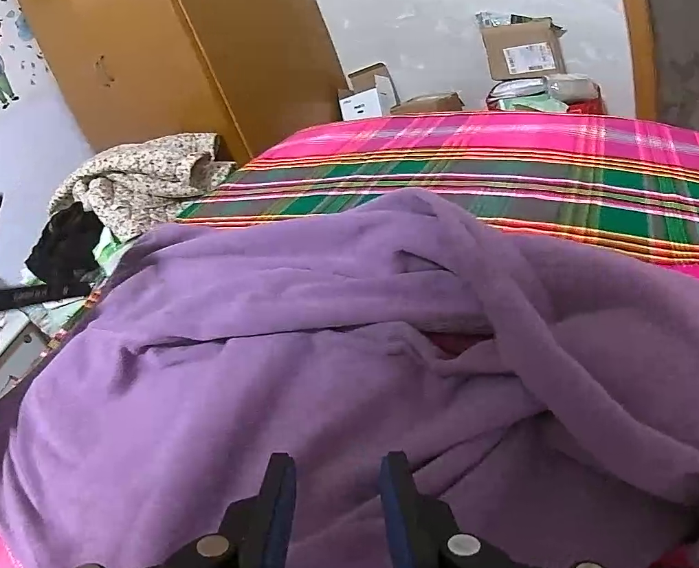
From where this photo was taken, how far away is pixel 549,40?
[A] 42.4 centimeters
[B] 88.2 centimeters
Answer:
B
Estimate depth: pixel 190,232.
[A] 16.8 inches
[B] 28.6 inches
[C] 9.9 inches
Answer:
A
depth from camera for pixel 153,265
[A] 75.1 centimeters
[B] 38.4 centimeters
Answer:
B
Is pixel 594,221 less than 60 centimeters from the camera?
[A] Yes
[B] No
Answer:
A
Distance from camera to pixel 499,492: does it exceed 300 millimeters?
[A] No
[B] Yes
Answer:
A
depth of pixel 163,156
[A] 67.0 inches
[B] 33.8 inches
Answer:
B
